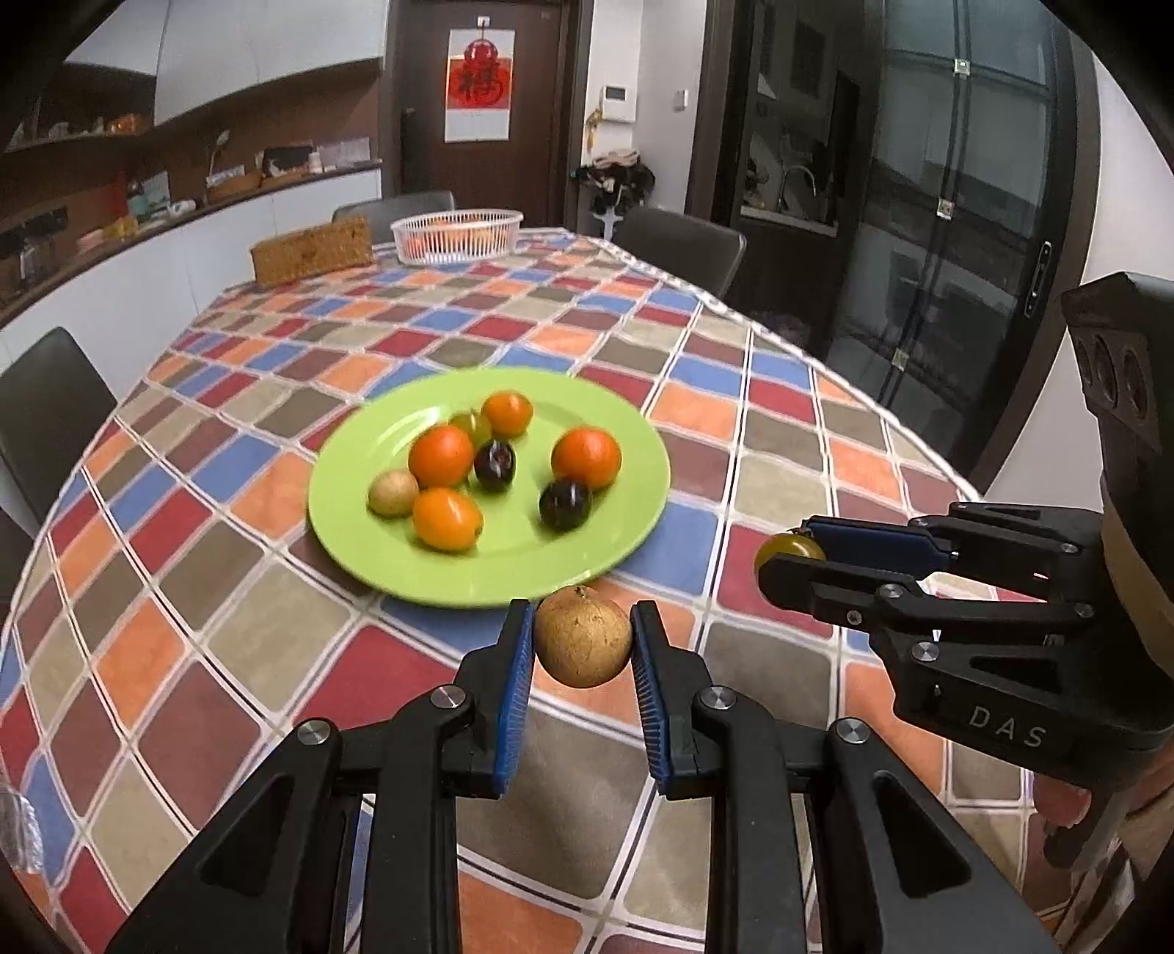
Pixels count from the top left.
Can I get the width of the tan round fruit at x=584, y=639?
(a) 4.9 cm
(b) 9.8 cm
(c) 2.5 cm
(c)
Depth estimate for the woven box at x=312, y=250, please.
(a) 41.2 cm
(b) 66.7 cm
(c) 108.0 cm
(b)
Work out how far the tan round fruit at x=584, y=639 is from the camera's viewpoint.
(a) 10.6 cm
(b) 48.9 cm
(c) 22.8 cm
(a)
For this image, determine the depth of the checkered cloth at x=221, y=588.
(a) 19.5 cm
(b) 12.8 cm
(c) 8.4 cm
(a)
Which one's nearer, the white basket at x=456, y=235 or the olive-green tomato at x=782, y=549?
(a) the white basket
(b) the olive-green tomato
(b)
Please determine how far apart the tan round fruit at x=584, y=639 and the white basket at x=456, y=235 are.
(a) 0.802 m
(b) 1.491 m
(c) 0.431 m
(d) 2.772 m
(a)
